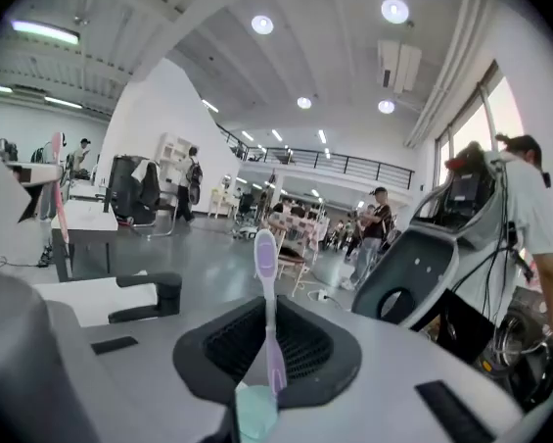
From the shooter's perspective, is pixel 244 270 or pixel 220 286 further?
pixel 244 270

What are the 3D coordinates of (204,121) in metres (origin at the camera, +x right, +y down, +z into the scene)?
(-1.874, -2.632, 3.202)

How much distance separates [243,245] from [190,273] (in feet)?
4.370

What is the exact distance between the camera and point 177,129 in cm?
270.6

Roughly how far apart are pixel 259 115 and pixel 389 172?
232.15 inches

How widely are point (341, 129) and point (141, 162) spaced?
601.8 centimetres

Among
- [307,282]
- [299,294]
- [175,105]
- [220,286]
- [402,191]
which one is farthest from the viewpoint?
[402,191]

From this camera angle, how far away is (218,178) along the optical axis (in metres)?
4.359

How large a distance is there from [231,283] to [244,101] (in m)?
7.638

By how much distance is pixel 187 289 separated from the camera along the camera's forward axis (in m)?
1.002

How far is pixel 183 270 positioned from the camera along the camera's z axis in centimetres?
124.1

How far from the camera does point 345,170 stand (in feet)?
16.259

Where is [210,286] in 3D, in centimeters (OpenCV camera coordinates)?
(-56.4, 56.2, 114.8)

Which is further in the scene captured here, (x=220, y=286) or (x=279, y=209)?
(x=279, y=209)

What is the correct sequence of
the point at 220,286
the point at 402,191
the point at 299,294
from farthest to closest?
the point at 402,191
the point at 299,294
the point at 220,286

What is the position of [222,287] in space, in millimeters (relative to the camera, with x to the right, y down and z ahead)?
(-473, 583, 1192)

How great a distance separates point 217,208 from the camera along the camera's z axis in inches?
172.56

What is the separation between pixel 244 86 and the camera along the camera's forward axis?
15.616ft

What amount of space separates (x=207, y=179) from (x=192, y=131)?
1376 mm

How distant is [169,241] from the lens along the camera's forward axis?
1728 millimetres

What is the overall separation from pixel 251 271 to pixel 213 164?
3.622m

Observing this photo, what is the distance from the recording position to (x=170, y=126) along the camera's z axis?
2.544m

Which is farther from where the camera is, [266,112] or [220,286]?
[266,112]
